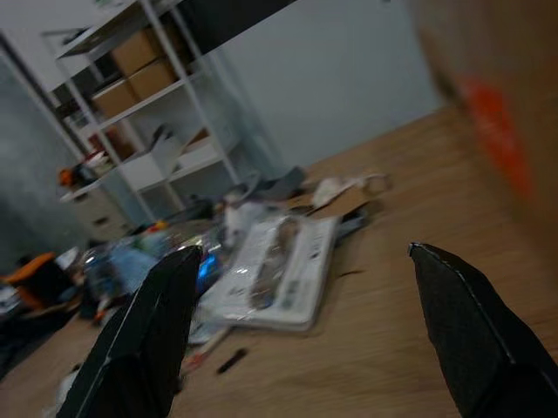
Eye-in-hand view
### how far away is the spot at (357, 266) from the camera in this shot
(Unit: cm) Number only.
34.1

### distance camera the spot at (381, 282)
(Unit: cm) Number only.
30.6

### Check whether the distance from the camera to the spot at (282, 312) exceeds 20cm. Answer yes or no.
yes

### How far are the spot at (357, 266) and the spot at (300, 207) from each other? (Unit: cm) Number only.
16.0

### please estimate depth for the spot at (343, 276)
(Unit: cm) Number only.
33.7

